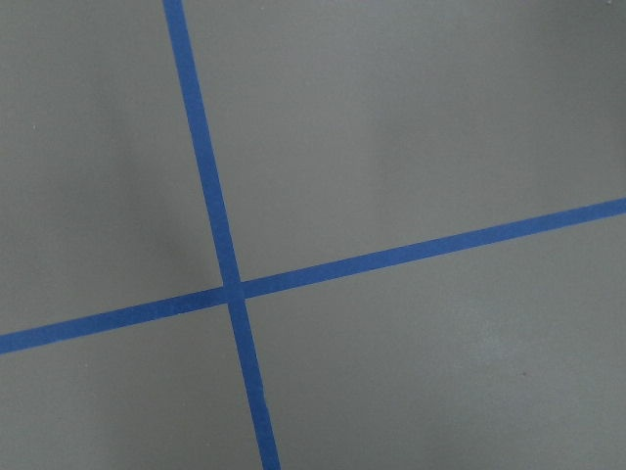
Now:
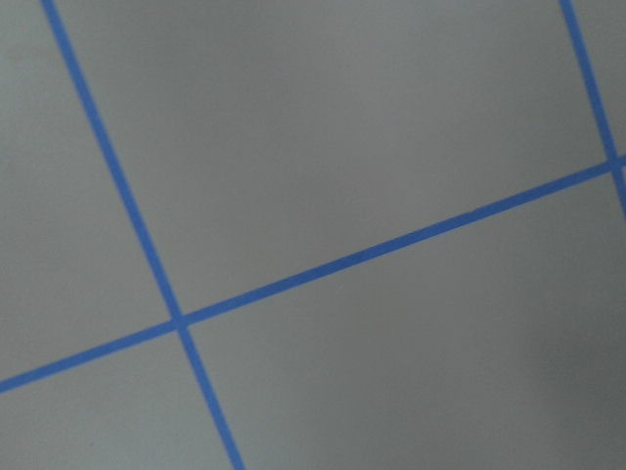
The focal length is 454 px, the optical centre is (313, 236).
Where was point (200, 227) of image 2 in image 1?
out of view
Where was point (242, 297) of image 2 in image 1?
out of view
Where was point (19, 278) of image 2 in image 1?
out of view
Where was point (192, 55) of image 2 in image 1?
out of view
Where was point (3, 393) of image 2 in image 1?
out of view
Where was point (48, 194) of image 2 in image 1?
out of view
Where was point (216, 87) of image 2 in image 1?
out of view
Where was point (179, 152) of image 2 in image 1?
out of view
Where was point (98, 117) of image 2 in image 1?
out of view
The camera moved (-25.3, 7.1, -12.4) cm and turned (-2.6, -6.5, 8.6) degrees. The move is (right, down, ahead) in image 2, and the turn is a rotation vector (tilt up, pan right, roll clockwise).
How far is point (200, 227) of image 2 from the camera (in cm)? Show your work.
Same point in image 1: out of view, so can't triangulate
Depth by eye ≈ 37.6 cm
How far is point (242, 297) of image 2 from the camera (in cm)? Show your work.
Same point in image 1: out of view, so can't triangulate
Depth by eye ≈ 38.2 cm
